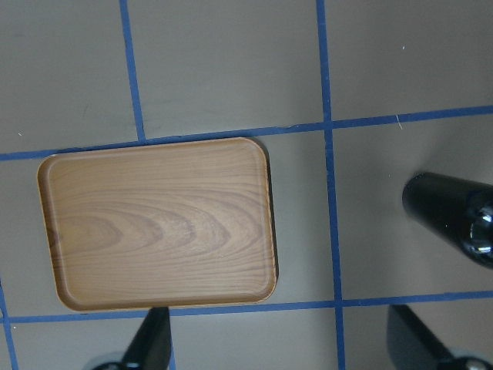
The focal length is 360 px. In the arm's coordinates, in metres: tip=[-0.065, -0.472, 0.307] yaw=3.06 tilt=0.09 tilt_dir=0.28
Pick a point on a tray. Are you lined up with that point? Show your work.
Tray: at (158, 225)
Going straight down, the gripper lands at: (277, 197)
Gap right in the picture: about -0.162 m
Gap up in the picture: about -0.040 m
Picture right, in the arm's axes = (cos(yaw), sin(yaw)) = (cos(3.06), sin(3.06)) = (-0.997, 0.082)
Picture up, in the arm's axes = (-sin(yaw), cos(yaw)) = (-0.082, -0.997)
Move = gap right * picture right + gap up * picture up = -0.162 * (-0.997, 0.082) + (-0.040) * (-0.082, -0.997) = (0.165, 0.027) m
Target = tip + move = (-0.065, -0.472) + (0.165, 0.027) = (0.100, -0.445) m
Distance to move = sqrt(0.165^2 + 0.027^2) = 0.167 m
Lined up (within 0.02 m)? 0.167 >= 0.02, so no
